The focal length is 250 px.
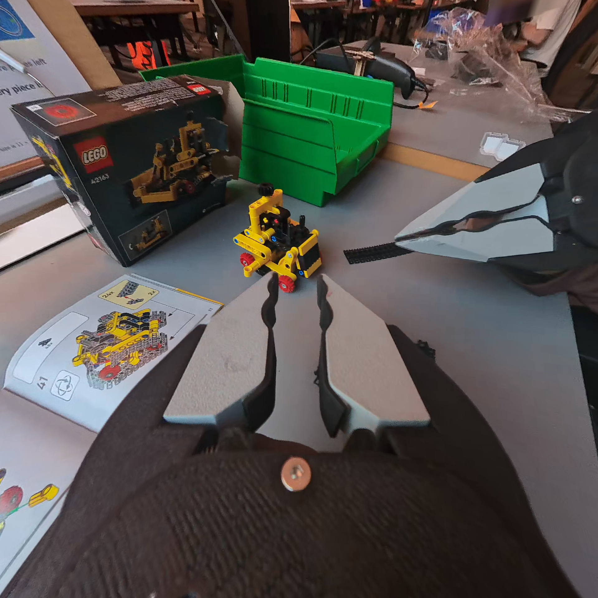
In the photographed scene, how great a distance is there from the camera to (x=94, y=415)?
0.520ft

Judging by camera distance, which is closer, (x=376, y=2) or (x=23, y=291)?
(x=23, y=291)

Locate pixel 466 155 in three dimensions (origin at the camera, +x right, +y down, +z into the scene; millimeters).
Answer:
(272, -232, 407)

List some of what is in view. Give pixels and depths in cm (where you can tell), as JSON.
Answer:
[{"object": "open instruction booklet", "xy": [106, 339], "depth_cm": 18.1}, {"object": "green bin", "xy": [307, 135], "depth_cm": 27.0}, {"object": "grey table", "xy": [420, 339]}, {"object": "black set box", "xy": [130, 168], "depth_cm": 19.6}, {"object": "partly built yellow-and-black bulldozer", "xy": [278, 239], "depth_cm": 22.0}]

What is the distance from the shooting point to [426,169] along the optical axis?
423 mm

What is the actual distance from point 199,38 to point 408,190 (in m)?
5.152

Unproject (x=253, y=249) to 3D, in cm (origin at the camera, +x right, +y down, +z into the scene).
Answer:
(-4.1, -4.4, 22.7)

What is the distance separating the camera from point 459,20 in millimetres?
525

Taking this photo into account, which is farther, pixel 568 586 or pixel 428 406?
pixel 428 406

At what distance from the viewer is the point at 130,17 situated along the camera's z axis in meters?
1.372

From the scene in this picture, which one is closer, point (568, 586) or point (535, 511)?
point (568, 586)

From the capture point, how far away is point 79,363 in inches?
6.63

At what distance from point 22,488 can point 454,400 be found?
204 mm

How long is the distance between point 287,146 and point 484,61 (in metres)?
0.519

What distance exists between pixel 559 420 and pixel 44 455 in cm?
32.8

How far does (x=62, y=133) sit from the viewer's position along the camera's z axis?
15.2 centimetres

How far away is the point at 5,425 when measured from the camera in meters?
0.147

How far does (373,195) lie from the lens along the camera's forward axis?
0.362 meters
